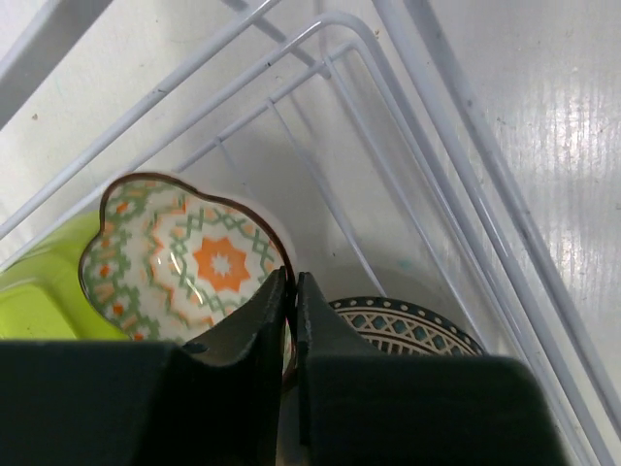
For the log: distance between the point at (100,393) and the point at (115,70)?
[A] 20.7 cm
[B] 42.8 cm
[A] 20.7 cm
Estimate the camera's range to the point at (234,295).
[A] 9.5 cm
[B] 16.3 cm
[B] 16.3 cm
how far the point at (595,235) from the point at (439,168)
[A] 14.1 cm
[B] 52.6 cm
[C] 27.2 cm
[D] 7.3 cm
[D] 7.3 cm
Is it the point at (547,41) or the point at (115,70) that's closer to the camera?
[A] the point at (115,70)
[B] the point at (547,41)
[B] the point at (547,41)
